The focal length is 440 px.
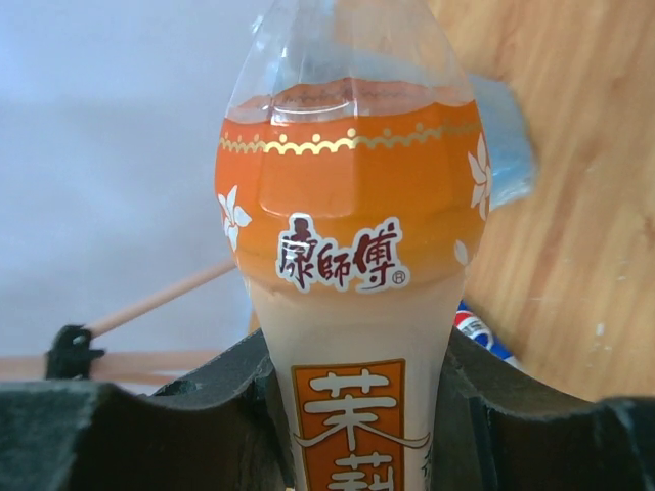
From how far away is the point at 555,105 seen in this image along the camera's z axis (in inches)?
13.23

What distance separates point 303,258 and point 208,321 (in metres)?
0.677

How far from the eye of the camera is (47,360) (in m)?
0.370

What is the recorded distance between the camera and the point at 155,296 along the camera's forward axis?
0.415 m

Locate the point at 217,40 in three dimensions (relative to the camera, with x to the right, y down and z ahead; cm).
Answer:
(-14.5, -27.2, 60.2)

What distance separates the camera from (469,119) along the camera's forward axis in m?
0.074

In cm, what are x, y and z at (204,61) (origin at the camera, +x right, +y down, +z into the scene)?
(-16.1, -24.3, 60.1)

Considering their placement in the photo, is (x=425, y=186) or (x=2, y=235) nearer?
(x=425, y=186)

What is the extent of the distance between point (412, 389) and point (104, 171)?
0.591m

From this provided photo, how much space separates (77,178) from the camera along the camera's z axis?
1.863 feet

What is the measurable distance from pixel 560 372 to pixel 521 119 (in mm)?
204

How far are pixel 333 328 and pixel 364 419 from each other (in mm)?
22

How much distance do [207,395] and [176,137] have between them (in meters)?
0.595

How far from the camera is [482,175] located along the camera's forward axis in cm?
7.6

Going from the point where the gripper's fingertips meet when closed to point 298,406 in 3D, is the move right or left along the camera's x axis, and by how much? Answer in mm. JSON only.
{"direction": "left", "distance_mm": 17}

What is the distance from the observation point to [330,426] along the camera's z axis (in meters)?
0.084

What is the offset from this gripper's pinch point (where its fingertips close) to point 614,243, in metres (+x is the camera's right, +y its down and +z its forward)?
(0.187, -0.020, 0.140)

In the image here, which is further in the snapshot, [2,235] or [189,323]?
[189,323]

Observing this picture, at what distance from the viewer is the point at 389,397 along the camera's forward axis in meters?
0.081

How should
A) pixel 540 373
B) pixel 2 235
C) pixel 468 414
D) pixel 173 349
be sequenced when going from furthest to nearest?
pixel 173 349 > pixel 2 235 > pixel 540 373 > pixel 468 414

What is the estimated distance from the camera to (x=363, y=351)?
0.252 feet

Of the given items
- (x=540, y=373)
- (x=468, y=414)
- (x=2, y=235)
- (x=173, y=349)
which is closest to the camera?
(x=468, y=414)

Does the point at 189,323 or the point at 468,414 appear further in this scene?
the point at 189,323

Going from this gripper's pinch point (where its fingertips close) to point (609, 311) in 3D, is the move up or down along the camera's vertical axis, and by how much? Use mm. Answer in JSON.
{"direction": "down", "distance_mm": 27}

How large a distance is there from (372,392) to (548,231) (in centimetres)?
30.0

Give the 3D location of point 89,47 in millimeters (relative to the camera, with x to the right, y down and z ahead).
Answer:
(-274, -229, 536)

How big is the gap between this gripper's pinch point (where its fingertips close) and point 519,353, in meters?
0.244
